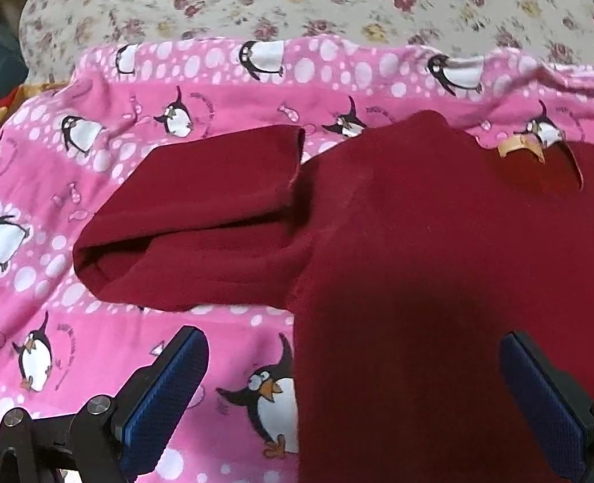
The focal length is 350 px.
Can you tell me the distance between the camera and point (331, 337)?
0.471 feet

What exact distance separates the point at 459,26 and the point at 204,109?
276mm

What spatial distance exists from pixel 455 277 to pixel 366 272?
43mm

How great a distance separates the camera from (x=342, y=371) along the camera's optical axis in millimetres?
133

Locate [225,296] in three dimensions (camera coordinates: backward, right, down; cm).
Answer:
(-18.1, -3.8, 2.9)

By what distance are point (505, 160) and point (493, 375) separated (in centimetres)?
20.1

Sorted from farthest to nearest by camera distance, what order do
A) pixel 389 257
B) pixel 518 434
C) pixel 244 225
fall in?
pixel 244 225
pixel 389 257
pixel 518 434

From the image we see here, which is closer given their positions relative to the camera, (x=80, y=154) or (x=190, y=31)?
(x=80, y=154)

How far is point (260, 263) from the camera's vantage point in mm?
175

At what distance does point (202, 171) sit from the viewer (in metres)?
0.228

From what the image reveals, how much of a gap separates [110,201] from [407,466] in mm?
256

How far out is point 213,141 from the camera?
251 mm

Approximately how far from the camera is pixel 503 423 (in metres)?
0.107

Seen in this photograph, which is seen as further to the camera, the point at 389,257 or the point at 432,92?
the point at 432,92

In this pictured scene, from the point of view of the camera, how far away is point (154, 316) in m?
0.190

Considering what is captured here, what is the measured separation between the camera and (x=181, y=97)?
0.348m

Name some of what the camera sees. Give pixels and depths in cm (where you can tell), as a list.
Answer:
- pink penguin-print blanket (43,276)
- tan label (522,143): 25.8 cm

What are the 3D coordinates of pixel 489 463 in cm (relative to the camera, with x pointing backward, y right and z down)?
(-9.7, 6.7, 8.4)
